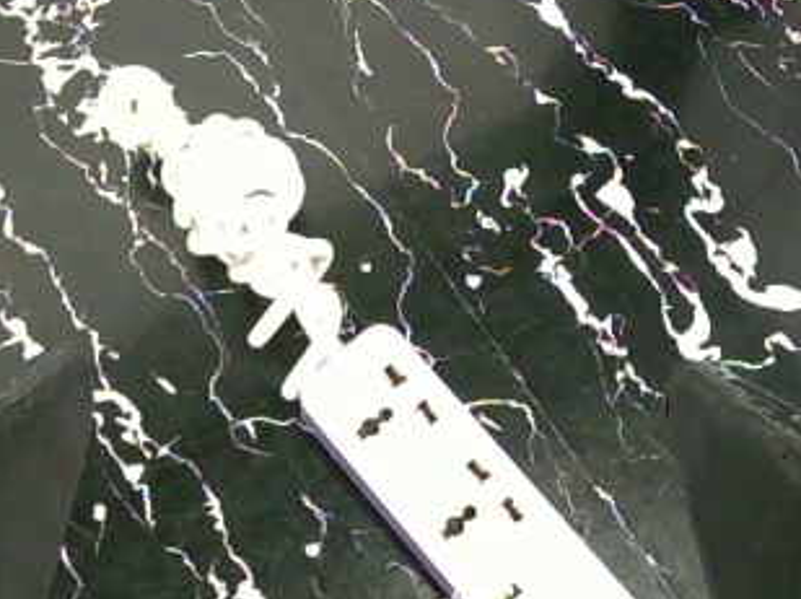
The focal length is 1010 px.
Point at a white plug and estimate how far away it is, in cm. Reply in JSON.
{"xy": [421, 457], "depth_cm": 39.0}
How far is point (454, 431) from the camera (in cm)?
39.4
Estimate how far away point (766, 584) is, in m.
0.114
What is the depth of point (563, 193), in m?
0.475
